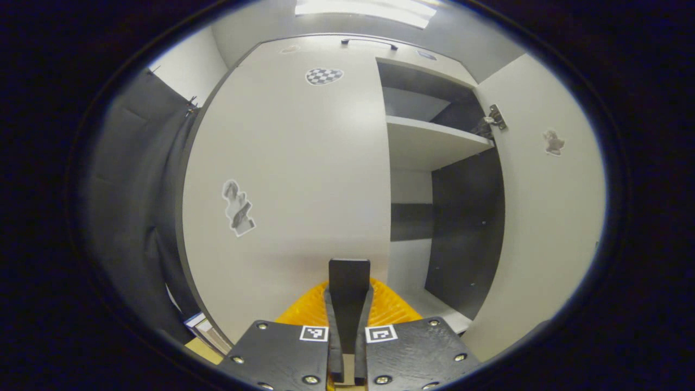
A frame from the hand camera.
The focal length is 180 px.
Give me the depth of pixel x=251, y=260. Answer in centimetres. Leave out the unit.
15.4
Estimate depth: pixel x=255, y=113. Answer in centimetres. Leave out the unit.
16.6
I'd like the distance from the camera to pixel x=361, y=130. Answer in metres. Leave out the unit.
0.180
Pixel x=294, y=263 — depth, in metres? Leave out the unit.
0.159
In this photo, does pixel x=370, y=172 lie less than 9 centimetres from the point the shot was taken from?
No.
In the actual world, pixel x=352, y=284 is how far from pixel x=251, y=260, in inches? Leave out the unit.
4.5
